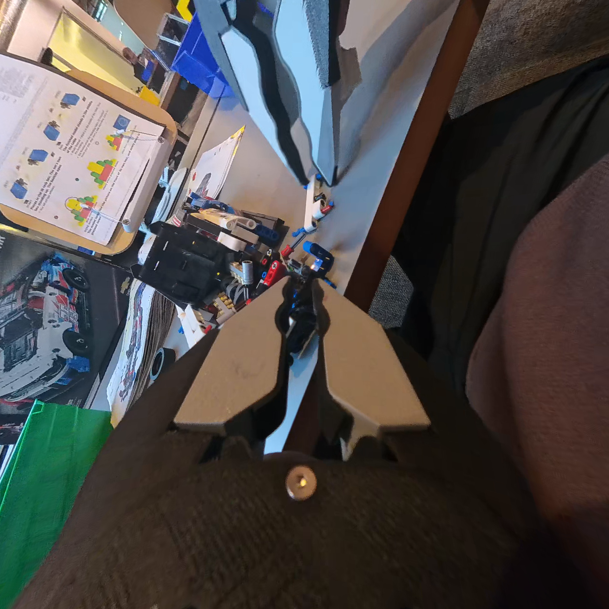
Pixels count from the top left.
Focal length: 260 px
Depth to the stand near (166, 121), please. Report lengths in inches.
22.1 inches

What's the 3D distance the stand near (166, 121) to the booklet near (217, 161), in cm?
23.0 centimeters

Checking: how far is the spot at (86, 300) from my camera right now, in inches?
23.0 inches

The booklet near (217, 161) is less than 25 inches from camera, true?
Yes

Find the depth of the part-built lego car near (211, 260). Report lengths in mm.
200 millimeters

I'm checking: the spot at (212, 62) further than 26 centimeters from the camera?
Yes

